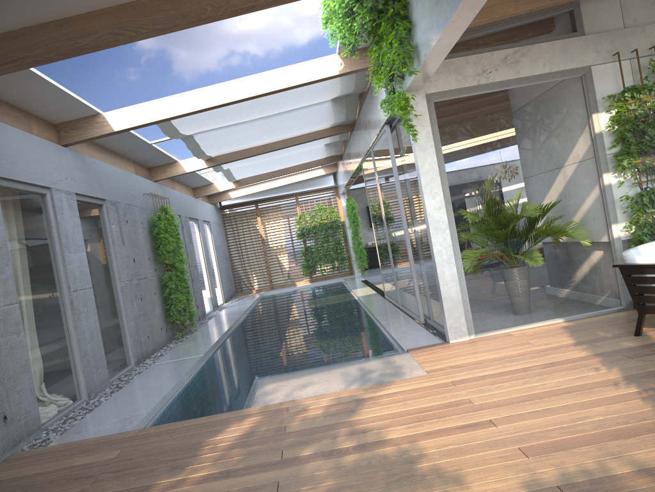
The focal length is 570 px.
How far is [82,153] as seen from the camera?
7946 mm

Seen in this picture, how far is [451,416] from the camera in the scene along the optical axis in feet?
12.5

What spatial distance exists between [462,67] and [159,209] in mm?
6780

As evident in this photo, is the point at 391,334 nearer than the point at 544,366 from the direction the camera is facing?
No

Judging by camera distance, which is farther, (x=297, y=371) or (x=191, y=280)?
(x=191, y=280)

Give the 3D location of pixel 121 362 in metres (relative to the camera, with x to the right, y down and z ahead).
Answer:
(-2.87, 1.62, 7.93)

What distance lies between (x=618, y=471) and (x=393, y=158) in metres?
5.45

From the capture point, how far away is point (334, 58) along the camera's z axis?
728 centimetres

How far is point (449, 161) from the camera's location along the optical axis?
609 centimetres

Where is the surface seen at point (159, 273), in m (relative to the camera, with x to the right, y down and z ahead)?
(-3.08, 0.50, 10.39)

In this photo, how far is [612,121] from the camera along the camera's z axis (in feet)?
19.7

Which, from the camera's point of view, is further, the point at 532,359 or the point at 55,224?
the point at 55,224

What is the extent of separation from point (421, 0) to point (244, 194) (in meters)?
13.8

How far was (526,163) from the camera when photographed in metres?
6.12

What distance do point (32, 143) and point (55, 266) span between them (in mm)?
1373

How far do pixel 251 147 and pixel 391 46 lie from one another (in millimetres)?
6233

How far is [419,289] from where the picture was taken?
7848 millimetres

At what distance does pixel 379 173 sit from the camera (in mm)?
9038

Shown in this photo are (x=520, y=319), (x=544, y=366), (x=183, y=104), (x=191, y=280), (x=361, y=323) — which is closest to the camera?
(x=544, y=366)

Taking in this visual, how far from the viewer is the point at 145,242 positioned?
9.86 m

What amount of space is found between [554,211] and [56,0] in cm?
508

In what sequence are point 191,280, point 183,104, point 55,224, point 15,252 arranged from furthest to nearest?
point 191,280
point 183,104
point 55,224
point 15,252

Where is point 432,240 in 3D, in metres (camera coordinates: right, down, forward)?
(1.11, -0.06, 6.03)
